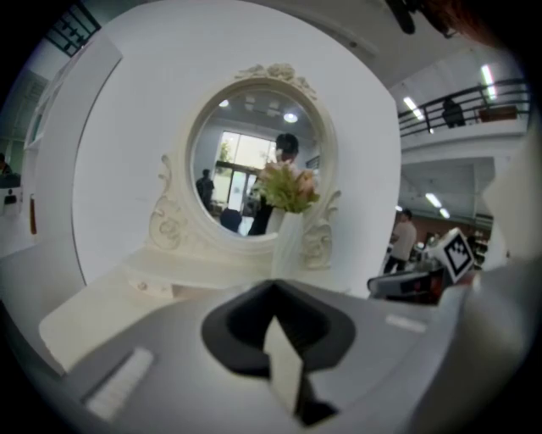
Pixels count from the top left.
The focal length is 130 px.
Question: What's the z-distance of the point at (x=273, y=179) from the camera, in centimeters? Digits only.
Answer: 31.1

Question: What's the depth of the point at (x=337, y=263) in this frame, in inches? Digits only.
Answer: 20.8

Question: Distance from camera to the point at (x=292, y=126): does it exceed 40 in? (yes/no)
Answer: no

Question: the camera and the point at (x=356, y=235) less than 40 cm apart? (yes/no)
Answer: no

